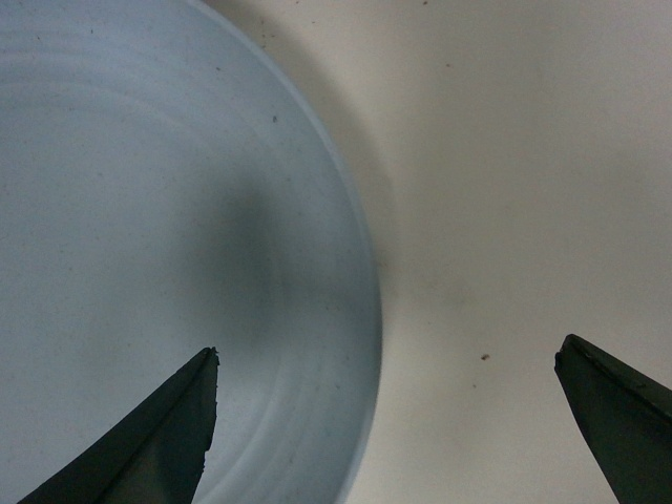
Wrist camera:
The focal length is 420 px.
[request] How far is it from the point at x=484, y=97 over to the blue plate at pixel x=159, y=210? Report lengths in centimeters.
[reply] ~11.9 cm.
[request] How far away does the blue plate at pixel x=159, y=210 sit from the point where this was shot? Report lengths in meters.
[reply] ~0.138 m.
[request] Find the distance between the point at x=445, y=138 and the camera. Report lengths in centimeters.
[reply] ~14.6 cm.
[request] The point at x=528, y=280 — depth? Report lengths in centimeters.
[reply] ~14.5 cm.
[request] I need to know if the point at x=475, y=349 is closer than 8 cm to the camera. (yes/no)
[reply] No.
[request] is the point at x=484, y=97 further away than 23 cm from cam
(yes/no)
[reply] No.
